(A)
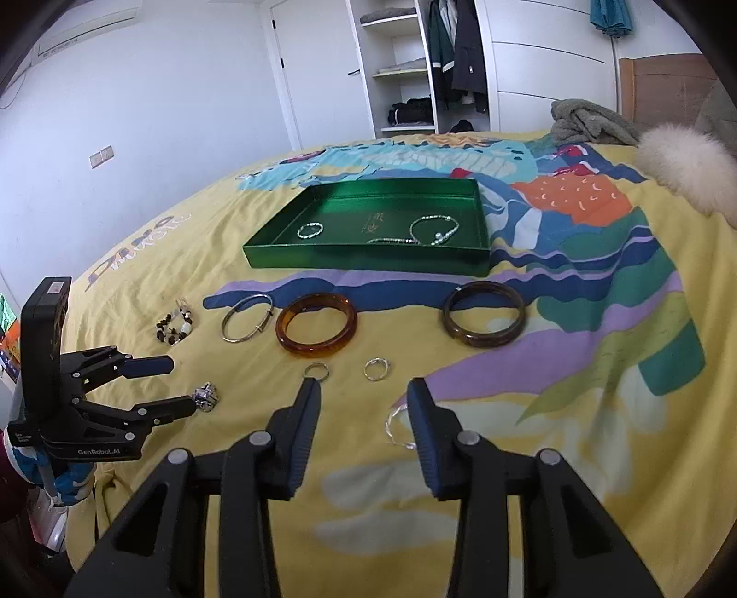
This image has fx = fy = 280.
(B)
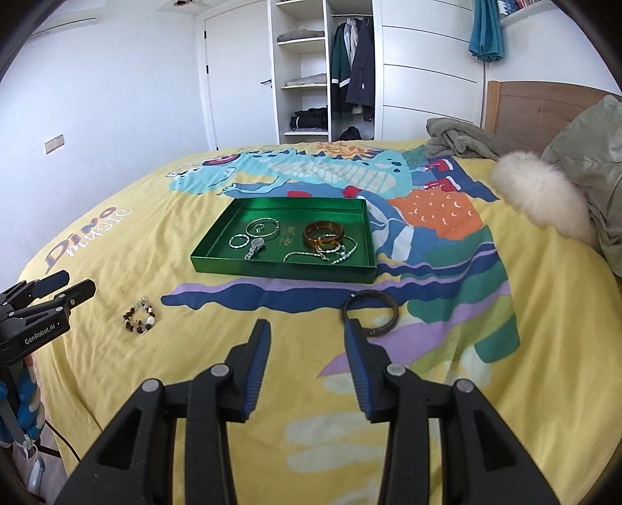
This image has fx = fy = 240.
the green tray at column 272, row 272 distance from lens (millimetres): 360
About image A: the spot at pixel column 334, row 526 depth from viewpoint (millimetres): 127
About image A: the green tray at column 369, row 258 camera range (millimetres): 299
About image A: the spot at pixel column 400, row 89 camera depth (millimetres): 1577
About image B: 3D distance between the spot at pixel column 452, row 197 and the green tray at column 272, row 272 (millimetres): 425
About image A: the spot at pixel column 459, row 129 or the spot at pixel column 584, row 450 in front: spot at pixel column 584, row 450
